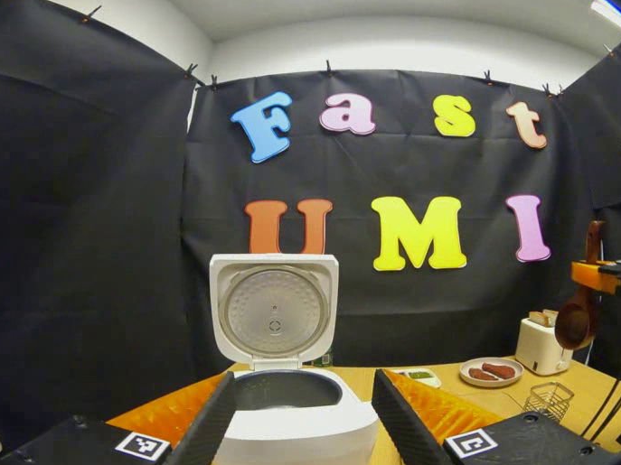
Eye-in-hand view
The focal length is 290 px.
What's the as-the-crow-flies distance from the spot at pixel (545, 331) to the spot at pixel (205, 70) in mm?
2518 millimeters.
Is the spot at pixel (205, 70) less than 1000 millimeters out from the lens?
No.
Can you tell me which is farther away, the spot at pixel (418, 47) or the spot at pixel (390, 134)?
The spot at pixel (418, 47).
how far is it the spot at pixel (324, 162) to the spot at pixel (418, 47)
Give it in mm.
1325 millimeters.
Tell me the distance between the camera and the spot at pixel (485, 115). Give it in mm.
1003 millimeters.
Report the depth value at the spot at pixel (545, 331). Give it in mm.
530 millimeters.
